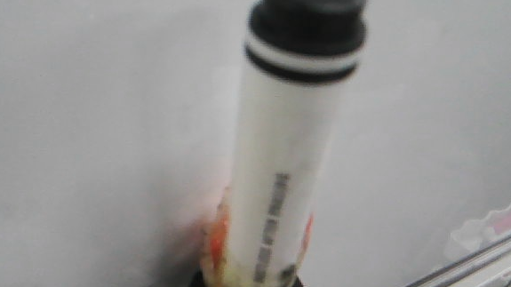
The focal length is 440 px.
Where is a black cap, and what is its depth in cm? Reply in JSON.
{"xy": [302, 19], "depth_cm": 5.1}
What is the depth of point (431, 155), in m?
0.148
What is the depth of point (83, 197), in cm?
8.5
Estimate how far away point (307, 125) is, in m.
0.059
